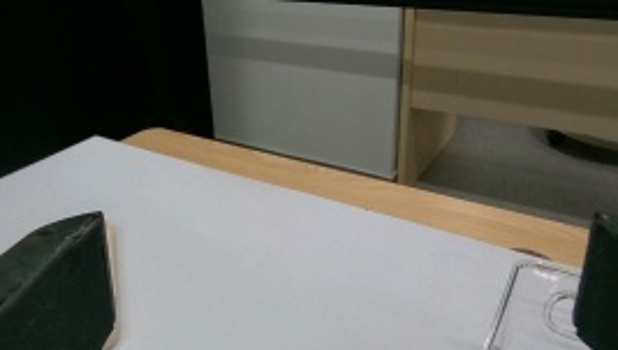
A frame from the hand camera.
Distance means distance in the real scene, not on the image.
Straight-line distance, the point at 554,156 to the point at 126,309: 1.93 metres.
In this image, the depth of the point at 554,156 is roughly 1.96 metres.
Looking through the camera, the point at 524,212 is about 1.63 metres away.
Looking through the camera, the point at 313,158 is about 1.84 metres away.
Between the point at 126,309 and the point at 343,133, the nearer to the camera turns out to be the point at 126,309.
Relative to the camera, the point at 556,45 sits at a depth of 1.30 metres.
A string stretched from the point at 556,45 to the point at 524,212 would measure 0.56 metres.
